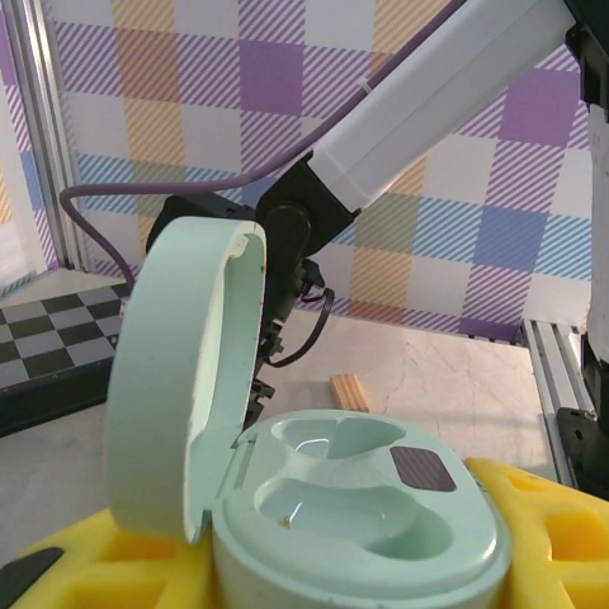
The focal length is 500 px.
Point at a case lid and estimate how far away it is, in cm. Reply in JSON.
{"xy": [182, 373], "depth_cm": 5.6}
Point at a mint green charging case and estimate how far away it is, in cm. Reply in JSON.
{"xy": [334, 508], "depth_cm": 7.1}
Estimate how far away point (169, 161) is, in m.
0.741
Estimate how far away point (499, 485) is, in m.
0.078
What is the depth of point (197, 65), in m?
0.672
